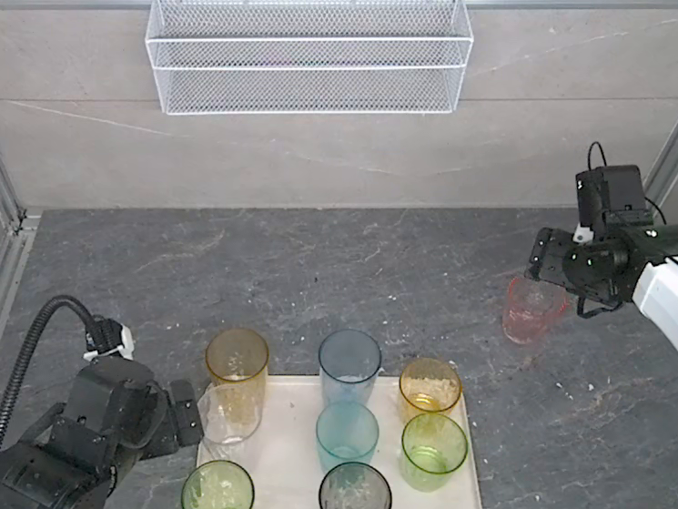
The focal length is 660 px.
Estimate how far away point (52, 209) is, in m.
1.239
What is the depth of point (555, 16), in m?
0.986
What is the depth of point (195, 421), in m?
0.689
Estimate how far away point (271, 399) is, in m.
0.984
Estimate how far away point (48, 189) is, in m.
1.240
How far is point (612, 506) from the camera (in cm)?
88.9
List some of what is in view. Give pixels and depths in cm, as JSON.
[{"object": "tall green plastic cup", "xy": [217, 507], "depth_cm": 85.1}, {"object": "short amber plastic cup", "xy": [428, 387], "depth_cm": 97.1}, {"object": "blue plastic cup", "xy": [351, 356], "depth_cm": 90.3}, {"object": "tall amber plastic cup", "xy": [231, 351], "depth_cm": 87.4}, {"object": "teal plastic cup", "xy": [345, 431], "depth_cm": 91.7}, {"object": "short green plastic cup", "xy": [431, 444], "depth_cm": 91.9}]
